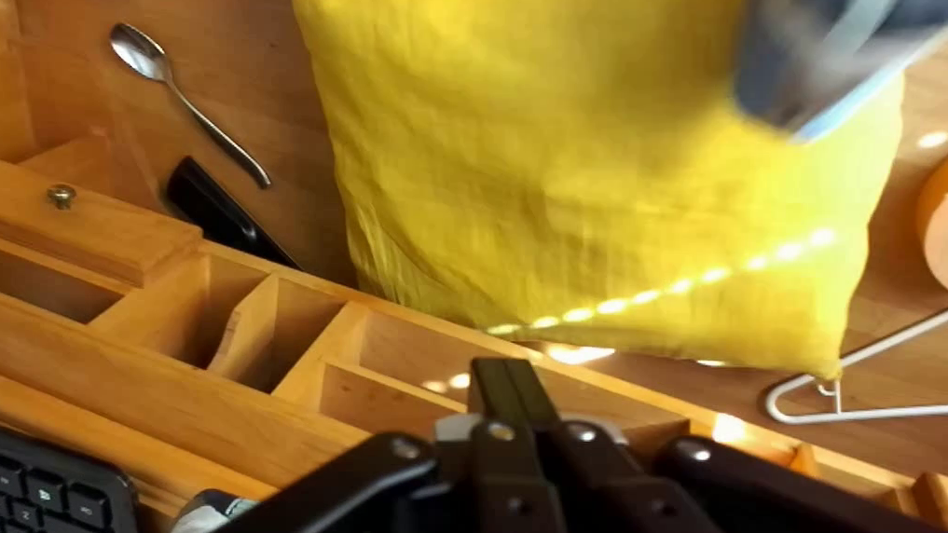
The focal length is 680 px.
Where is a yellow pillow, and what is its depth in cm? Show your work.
Pixel: (581, 210)
Endpoints: (330, 130), (877, 198)
Size in the image = √((877 − 330)² + (198 − 130)²) = 551 px
Actual size ≈ 40.2 cm
Distance from the camera = focal length × actual size / size in the image = 680 × 40.2 / 551 = 49.6 cm
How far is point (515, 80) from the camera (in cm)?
46.0
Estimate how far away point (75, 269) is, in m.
0.53
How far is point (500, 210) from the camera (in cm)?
52.4
